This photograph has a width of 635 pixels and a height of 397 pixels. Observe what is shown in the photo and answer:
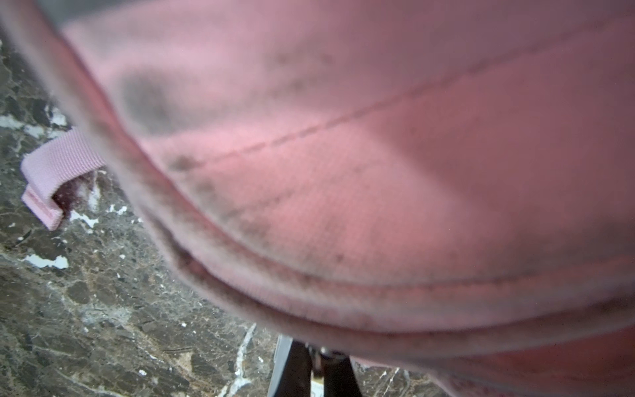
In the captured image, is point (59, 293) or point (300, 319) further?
point (59, 293)

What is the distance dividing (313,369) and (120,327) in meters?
0.16

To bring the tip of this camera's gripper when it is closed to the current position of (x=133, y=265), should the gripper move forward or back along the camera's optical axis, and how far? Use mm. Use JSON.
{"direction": "forward", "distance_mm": 52}

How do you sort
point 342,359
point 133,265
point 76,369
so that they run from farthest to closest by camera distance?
1. point 76,369
2. point 133,265
3. point 342,359

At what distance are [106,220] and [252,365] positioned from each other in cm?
13.0

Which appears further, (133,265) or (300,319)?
(133,265)

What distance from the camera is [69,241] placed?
5.79 inches

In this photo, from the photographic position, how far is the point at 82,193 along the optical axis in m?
0.14

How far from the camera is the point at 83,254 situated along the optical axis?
5.83 inches

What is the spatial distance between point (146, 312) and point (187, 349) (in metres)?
0.04

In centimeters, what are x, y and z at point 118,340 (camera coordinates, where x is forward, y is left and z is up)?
(15.8, 14.1, -9.0)

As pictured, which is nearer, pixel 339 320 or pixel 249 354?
pixel 339 320

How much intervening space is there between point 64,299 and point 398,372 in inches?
9.18

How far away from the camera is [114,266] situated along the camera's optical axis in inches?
5.81

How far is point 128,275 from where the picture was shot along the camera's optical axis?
0.485 ft

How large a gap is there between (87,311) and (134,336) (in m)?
0.04

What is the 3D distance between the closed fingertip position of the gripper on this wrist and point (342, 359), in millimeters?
25

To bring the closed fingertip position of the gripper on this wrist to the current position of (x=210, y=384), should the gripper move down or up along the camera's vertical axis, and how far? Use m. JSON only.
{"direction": "down", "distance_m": 0.068}

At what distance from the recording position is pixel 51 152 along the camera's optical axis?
0.13 meters

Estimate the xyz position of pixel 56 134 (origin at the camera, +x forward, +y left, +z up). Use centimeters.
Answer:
(13.4, 15.6, 4.1)

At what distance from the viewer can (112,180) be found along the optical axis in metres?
0.14

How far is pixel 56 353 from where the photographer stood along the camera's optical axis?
16.6 centimetres

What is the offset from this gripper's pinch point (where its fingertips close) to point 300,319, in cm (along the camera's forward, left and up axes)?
(-1.4, 0.4, 1.2)

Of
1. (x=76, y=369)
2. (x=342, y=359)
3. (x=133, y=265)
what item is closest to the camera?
(x=342, y=359)

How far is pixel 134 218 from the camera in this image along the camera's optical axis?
0.456 ft

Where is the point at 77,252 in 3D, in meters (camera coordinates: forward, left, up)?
(0.148, 0.159, -0.029)
